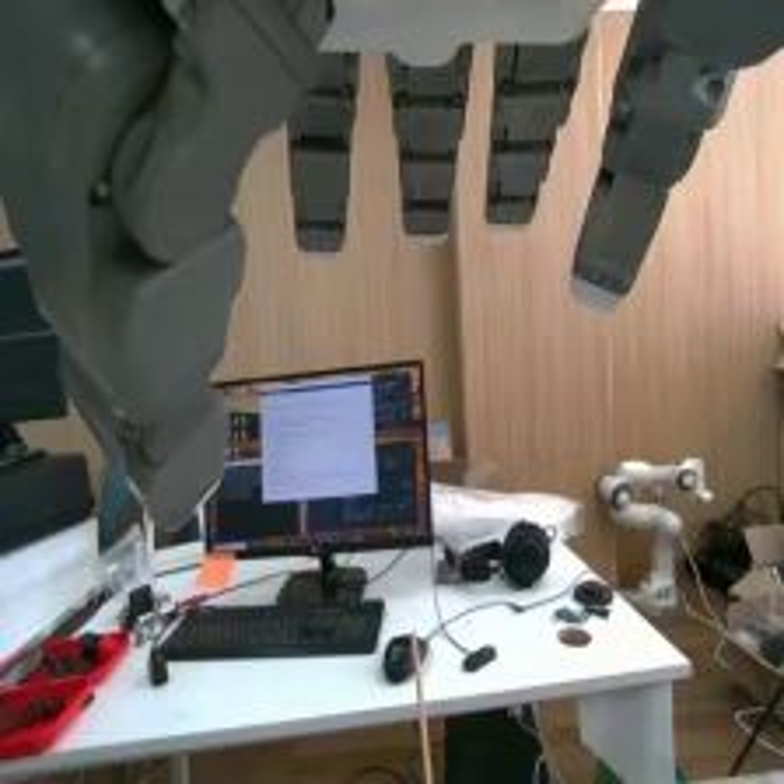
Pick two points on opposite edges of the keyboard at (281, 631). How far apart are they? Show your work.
Real span ≈ 43.2 cm
Edges: (172, 634), (379, 629)
Apparent span = √((379 - 172)² + (634 - 629)²) = 207 px
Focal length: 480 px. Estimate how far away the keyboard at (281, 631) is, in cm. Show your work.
Depth = focal length · real span / apparent span = 480 · 43.2 / 207 = 100.2 cm
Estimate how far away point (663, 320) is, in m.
2.816
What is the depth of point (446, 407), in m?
2.900
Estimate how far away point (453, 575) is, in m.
1.151
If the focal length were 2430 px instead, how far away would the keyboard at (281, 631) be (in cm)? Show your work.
Depth = focal length · real span / apparent span = 2430 · 43.2 / 207 = 507.1 cm
